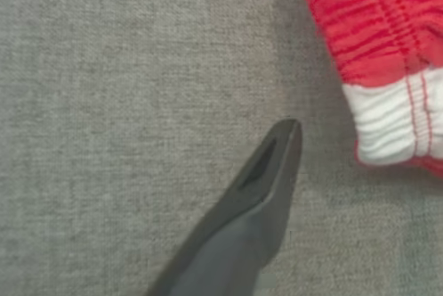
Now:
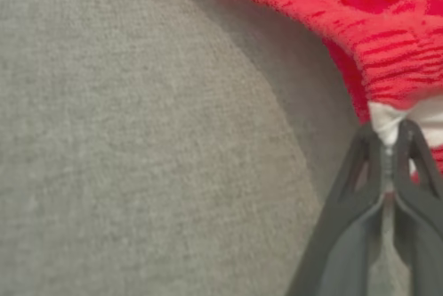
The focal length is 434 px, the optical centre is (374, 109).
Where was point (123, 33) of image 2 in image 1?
out of view
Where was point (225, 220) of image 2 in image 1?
out of view
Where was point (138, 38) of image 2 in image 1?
out of view
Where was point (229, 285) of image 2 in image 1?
out of view
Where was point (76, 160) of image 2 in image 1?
out of view
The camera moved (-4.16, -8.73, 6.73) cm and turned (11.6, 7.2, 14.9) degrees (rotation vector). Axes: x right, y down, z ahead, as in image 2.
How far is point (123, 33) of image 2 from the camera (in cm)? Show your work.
Match in image 1: out of view, so can't triangulate
Estimated depth: about 14.5 cm
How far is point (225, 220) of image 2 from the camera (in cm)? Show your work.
Match in image 1: out of view, so can't triangulate
Estimated depth: about 11.2 cm
